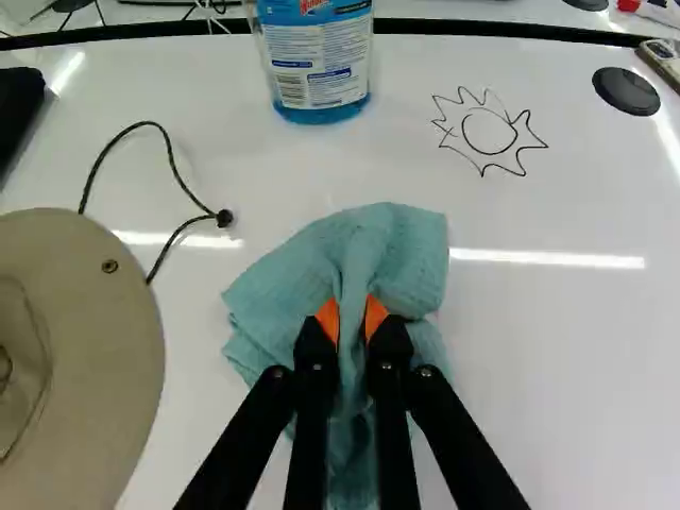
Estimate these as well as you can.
distance camera to the table at (563, 372): 0.201 m
camera-to-hat at (112, 361) distance: 0.198 m
the drawing at (490, 132) camera depth: 0.287 m
camera depth of point (482, 183): 0.264 m
closest between point (546, 219) and point (145, 447): point (145, 447)
the drawing at (490, 132) distance from the hat at (112, 361): 0.428 m
nearer of point (243, 208) and point (163, 462): point (163, 462)
